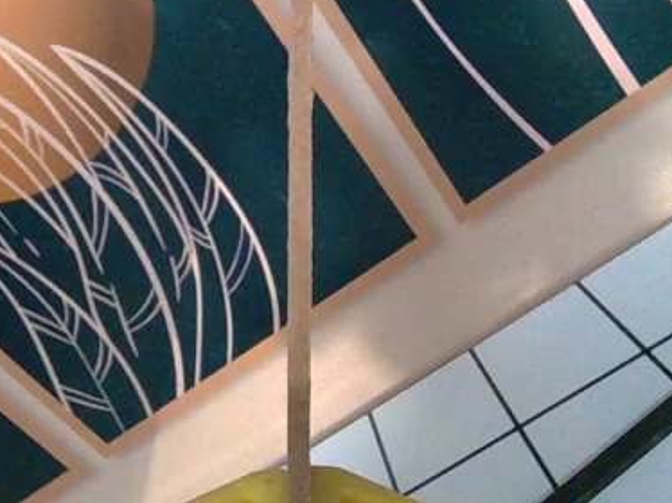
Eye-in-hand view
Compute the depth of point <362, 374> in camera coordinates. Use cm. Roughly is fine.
Roughly 59 centimetres.
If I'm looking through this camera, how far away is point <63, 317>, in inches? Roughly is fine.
Somewhere near 21 inches.
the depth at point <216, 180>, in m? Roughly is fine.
The camera is 0.50 metres from point <216, 180>.
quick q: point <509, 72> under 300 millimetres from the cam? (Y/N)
N
